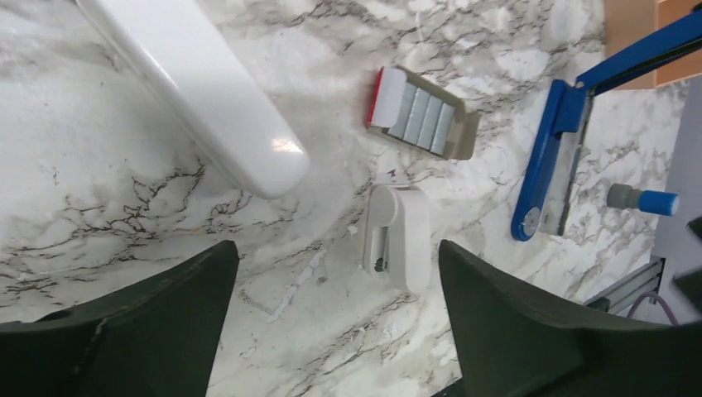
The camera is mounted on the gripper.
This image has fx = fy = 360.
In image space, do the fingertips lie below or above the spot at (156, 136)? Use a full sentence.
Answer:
The fingertips appear below the spot at (156, 136) in the picture.
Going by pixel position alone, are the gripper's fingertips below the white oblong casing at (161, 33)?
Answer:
Yes.
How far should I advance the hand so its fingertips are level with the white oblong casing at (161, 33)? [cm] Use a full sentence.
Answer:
Looking down the gripper's axis, the fingertips are behind the white oblong casing at (161, 33) by 3.6 centimeters.
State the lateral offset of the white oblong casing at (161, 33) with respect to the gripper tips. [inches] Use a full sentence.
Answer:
Relative to the jaws, the side-to-side position of the white oblong casing at (161, 33) is 2.2 inches left.
